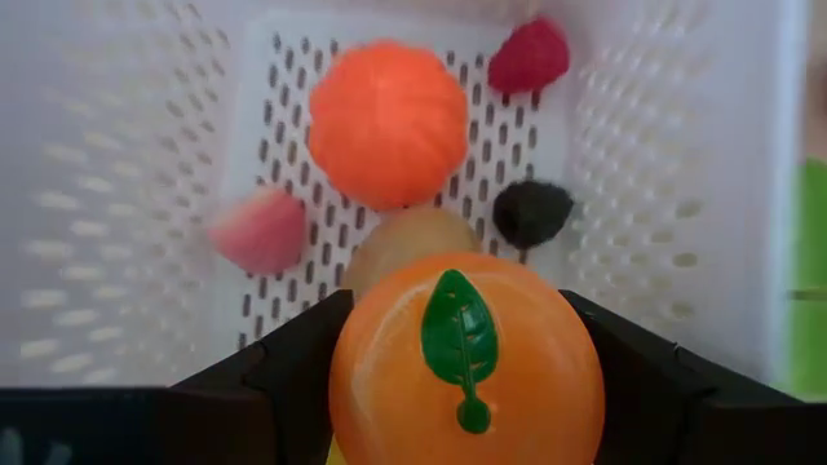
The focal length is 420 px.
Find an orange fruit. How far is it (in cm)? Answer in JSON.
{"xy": [406, 424], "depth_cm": 6.7}
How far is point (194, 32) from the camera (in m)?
0.14
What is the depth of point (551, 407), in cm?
6.7
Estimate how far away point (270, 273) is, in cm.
13.8
